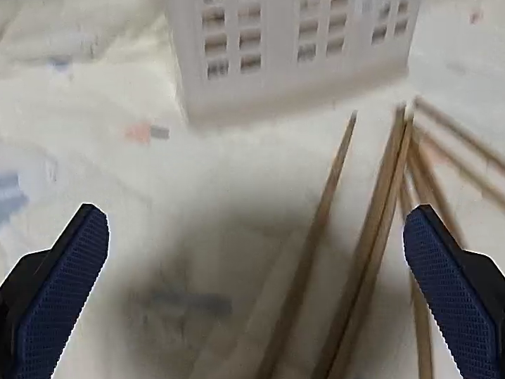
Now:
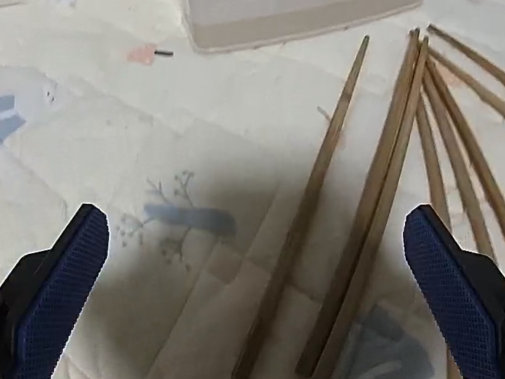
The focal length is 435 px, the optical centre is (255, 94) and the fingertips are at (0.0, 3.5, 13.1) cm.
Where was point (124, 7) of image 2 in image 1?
[120, 81]
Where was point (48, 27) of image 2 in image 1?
[47, 101]
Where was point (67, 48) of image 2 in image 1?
[67, 123]
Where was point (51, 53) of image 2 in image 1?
[51, 128]
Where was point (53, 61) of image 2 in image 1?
[54, 136]
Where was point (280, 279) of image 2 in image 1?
[274, 351]
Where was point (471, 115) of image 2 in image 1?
[452, 194]
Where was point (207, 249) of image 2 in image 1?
[206, 329]
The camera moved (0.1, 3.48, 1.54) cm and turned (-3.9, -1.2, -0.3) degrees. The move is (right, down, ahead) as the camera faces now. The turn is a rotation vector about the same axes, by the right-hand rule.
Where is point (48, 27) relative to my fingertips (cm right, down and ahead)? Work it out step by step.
Match in image 1: (47, 101)
Lens distortion: too large to triangulate
Depth by eye ≈ 31.2 cm
Right of the camera ≈ -16.3 cm
Down from the camera ≈ -5.3 cm
From the fingertips = (right, down, depth) - fingertips = (-16.3, -5.3, 31.2) - (0.0, 3.5, 13.1) = (-16.3, -8.8, 18.1) cm
If I closed now, would that point be between the fingertips? no
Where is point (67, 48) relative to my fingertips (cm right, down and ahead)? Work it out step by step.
Match in image 1: (67, 123)
Lens distortion: too large to triangulate
Depth by eye ≈ 30.1 cm
Right of the camera ≈ -14.0 cm
Down from the camera ≈ -3.4 cm
From the fingertips = (right, down, depth) - fingertips = (-14.0, -3.4, 30.1) - (0.0, 3.5, 13.1) = (-14.0, -6.9, 17.0) cm
If I closed now, would that point be between the fingertips? no
